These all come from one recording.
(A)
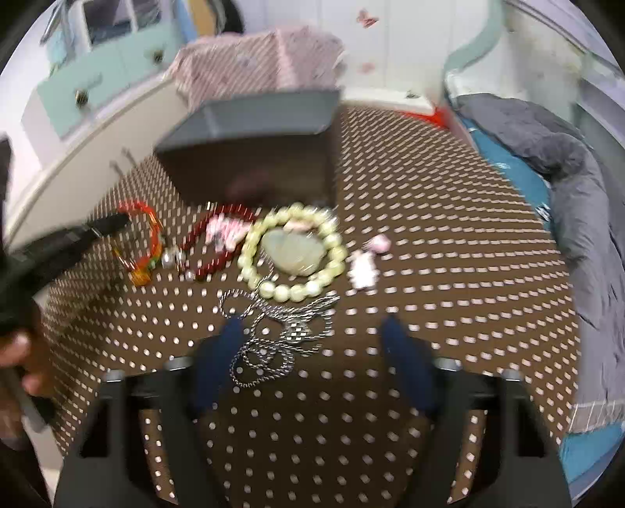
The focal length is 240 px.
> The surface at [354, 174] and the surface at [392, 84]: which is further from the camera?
the surface at [392, 84]
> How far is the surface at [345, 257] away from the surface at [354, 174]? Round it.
approximately 0.09m
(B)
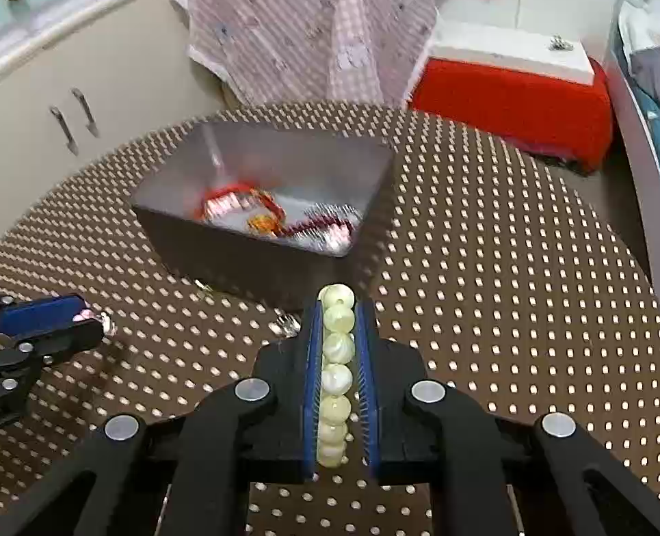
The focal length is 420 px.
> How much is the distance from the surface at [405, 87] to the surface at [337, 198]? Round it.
approximately 1.09m
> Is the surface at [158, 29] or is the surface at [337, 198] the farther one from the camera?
the surface at [158, 29]
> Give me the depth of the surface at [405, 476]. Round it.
approximately 0.07m
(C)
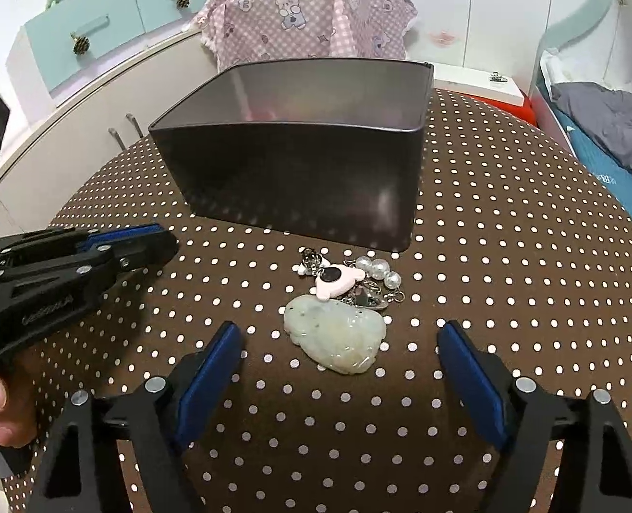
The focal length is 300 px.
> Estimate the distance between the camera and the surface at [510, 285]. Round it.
approximately 0.12m
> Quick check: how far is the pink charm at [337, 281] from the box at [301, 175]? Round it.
approximately 0.05m
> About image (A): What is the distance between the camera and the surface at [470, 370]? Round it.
approximately 0.10m
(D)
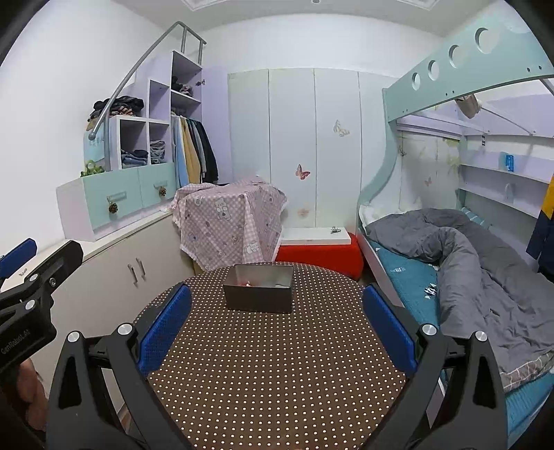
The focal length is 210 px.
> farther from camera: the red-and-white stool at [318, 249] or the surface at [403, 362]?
the red-and-white stool at [318, 249]
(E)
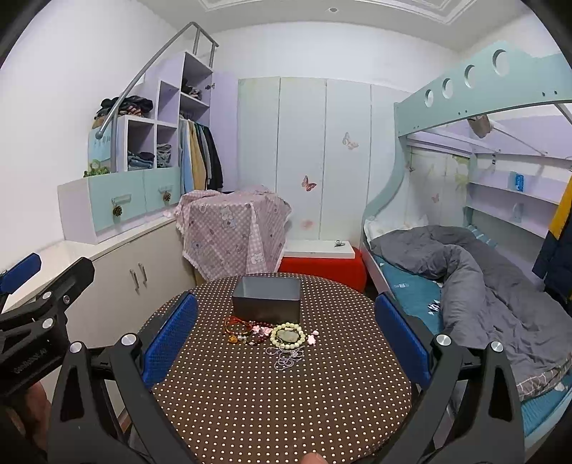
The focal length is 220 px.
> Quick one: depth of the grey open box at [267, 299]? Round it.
approximately 0.43m
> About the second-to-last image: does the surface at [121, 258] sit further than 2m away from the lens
no
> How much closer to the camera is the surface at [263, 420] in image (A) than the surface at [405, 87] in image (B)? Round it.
1.13m
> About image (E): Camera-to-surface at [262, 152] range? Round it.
approximately 1.78m
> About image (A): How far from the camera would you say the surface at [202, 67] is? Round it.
approximately 0.69m
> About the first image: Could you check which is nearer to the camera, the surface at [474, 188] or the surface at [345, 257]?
the surface at [345, 257]
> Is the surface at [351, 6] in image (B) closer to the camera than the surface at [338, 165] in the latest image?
yes
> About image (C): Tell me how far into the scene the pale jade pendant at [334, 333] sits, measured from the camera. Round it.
approximately 0.12m
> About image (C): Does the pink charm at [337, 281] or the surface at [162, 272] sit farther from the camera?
the surface at [162, 272]
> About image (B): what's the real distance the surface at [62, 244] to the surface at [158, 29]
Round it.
approximately 0.81m
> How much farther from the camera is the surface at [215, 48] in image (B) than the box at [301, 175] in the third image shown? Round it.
0.87m
